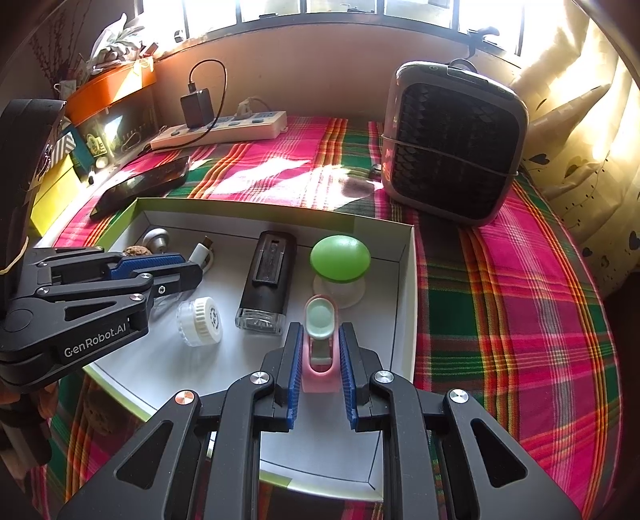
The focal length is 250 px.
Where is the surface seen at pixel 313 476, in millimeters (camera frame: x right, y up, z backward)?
(-2, -101, -89)

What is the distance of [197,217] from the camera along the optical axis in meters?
0.183

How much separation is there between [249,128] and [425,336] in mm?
347

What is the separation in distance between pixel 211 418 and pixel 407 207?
8.29 inches

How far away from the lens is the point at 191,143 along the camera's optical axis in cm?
33.6

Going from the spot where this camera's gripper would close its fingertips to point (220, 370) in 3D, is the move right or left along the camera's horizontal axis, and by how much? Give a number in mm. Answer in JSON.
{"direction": "left", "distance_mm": 57}

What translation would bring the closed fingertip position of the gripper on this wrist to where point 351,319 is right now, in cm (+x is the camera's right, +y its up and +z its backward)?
(1.9, 0.7, -1.5)

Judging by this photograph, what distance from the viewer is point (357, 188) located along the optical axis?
231 millimetres

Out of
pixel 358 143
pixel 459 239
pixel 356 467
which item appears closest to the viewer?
pixel 356 467

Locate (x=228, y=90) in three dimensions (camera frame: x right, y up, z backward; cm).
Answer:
(-19.2, 38.3, -40.1)

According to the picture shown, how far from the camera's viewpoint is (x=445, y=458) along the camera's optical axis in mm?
50

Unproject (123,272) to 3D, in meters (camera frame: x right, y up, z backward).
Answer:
(-0.122, -0.003, -0.120)

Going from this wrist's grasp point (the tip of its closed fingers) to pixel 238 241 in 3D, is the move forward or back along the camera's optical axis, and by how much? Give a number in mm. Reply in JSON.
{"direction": "forward", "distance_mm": 55}

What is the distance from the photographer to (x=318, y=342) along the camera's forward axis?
11.3cm

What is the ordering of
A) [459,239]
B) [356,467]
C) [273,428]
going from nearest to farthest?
1. [273,428]
2. [356,467]
3. [459,239]

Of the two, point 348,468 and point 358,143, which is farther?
point 358,143

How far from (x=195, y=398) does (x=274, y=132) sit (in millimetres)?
353

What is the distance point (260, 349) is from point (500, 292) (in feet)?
0.583

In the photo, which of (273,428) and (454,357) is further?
(454,357)

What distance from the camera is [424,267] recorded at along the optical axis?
0.170 m

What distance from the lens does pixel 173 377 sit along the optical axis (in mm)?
119

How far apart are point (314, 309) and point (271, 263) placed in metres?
0.041

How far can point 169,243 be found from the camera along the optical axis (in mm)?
189

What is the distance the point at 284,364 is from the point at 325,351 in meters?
0.030

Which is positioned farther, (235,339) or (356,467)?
(235,339)

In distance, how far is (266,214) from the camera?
165 mm

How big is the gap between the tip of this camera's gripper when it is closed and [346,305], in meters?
0.028
